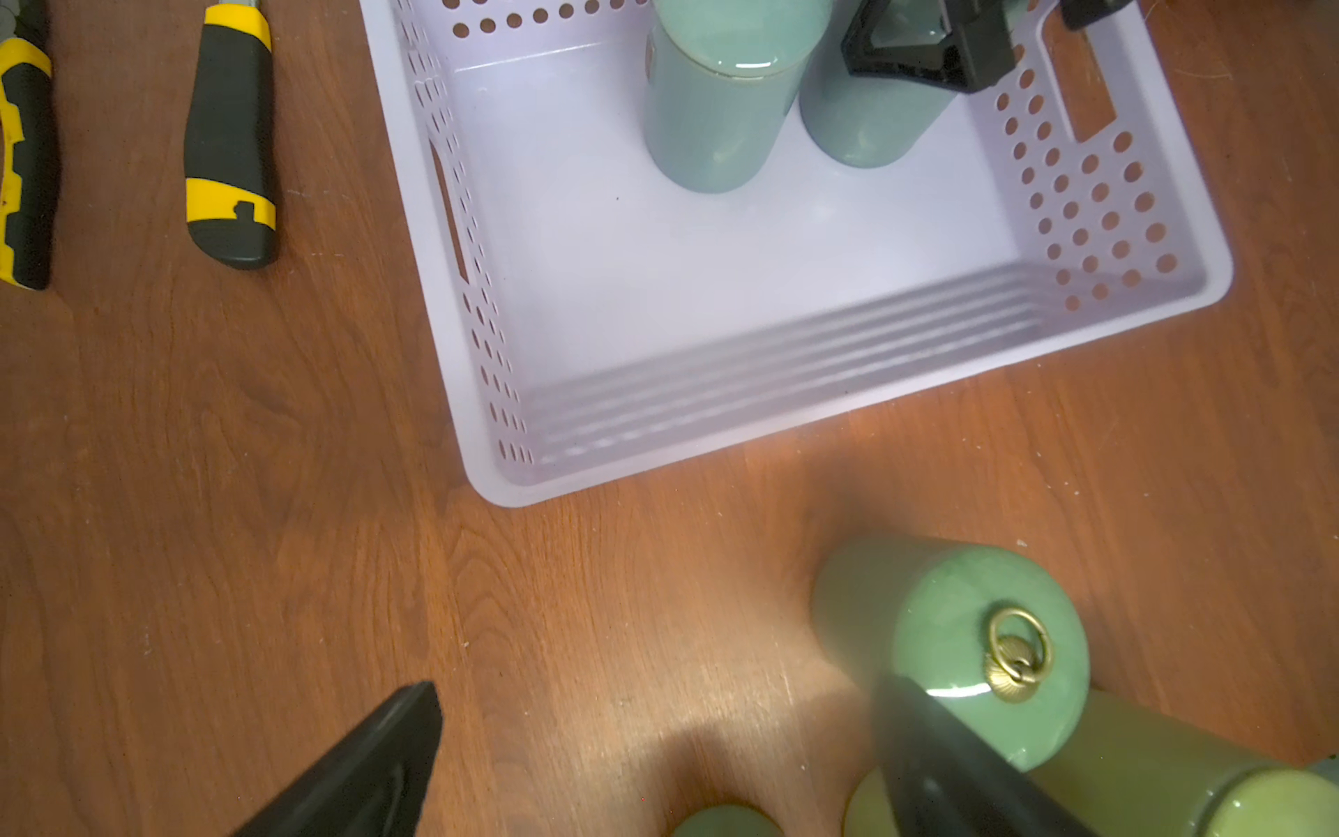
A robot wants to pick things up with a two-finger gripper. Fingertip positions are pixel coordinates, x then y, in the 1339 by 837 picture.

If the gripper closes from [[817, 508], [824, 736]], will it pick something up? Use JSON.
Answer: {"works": false, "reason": "misses"}

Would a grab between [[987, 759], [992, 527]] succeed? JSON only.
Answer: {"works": true}

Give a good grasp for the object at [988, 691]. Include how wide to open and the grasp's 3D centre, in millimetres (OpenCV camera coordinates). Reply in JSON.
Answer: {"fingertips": [[935, 738], [1001, 524]], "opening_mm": 87, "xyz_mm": [128, 78, 194]}

